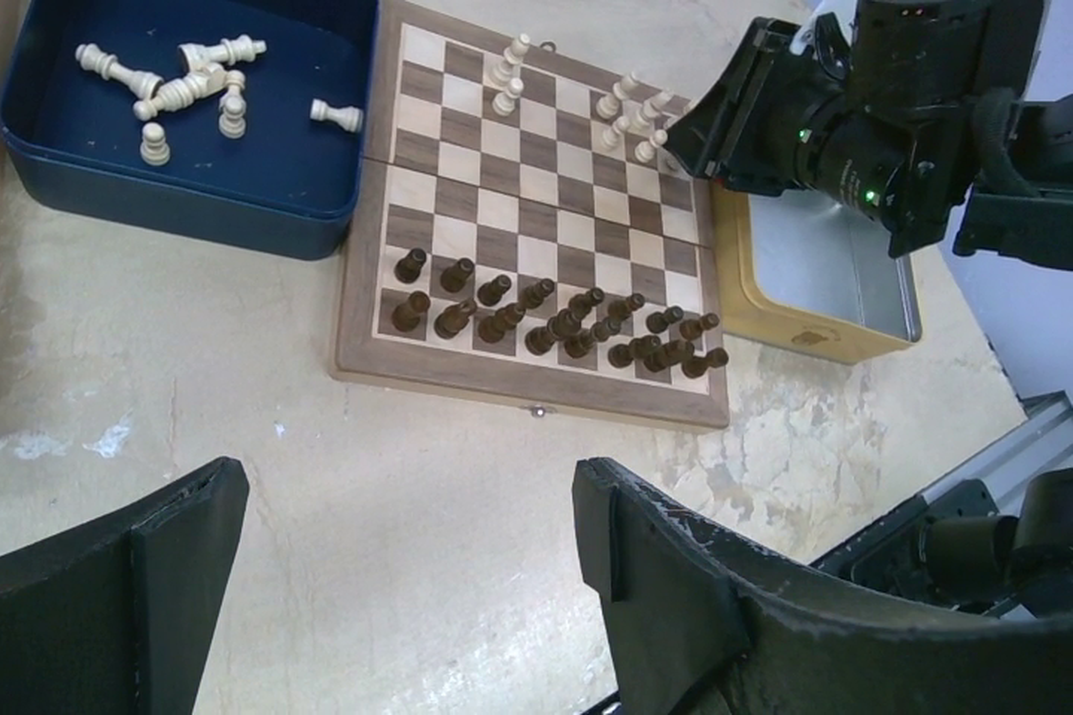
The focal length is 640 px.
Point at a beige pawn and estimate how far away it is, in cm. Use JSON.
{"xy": [100, 63], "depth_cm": 38.1}
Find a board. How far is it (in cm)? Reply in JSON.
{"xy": [504, 192], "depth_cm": 44.9}
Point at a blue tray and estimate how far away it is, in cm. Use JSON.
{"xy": [206, 197], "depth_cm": 34.2}
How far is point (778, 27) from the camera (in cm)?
37.6
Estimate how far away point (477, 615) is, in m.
0.39
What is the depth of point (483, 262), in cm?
42.6
